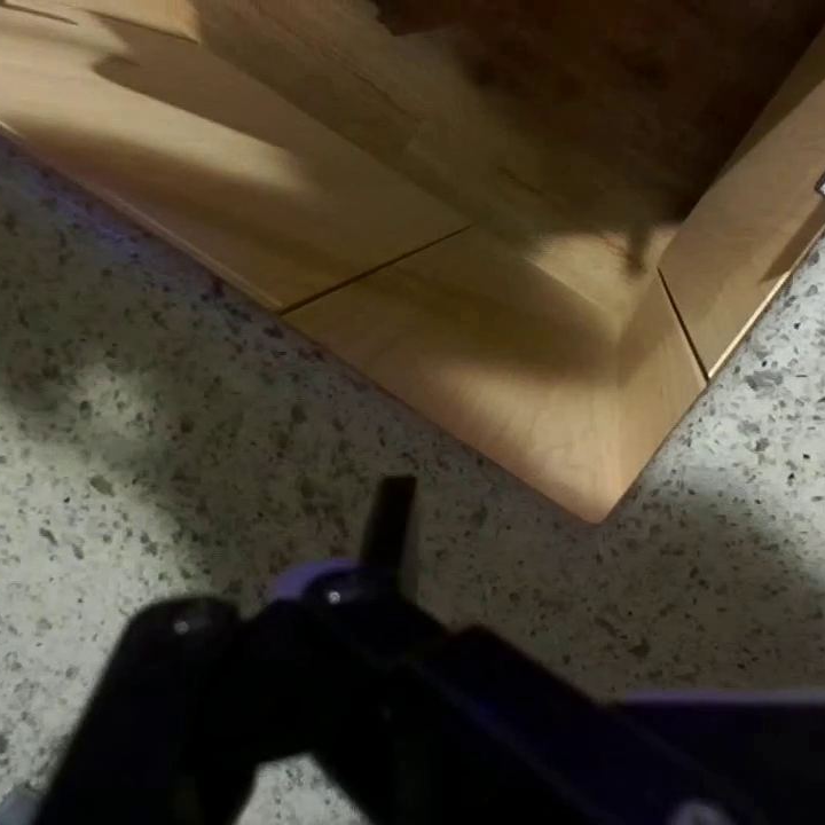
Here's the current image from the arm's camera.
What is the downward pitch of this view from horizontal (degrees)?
70
